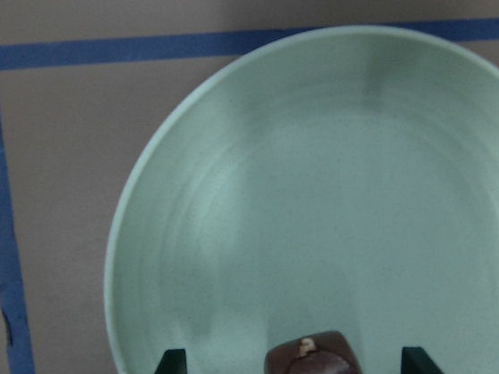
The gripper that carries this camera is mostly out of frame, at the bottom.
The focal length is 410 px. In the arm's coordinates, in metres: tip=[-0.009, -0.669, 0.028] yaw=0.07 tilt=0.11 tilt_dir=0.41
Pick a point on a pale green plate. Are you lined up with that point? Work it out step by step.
Pale green plate: at (345, 182)
Where the gripper would land: (291, 362)
Gap right in the picture ≈ 0.028 m
Gap up in the picture ≈ 0.070 m
Picture right, in the arm's axes = (cos(yaw), sin(yaw)) = (cos(0.07), sin(0.07)) = (0.998, 0.070)
Picture up, in the arm's axes = (-sin(yaw), cos(yaw)) = (-0.070, 0.998)
Move = gap right * picture right + gap up * picture up = 0.028 * (0.998, 0.070) + 0.070 * (-0.070, 0.998) = (0.023, 0.072) m
Target = tip + move = (-0.009, -0.669) + (0.023, 0.072) = (0.014, -0.597) m
Length of the move = sqrt(0.023^2 + 0.072^2) = 0.076 m
Lined up (within 0.02 m)? 0.076 >= 0.02, so no
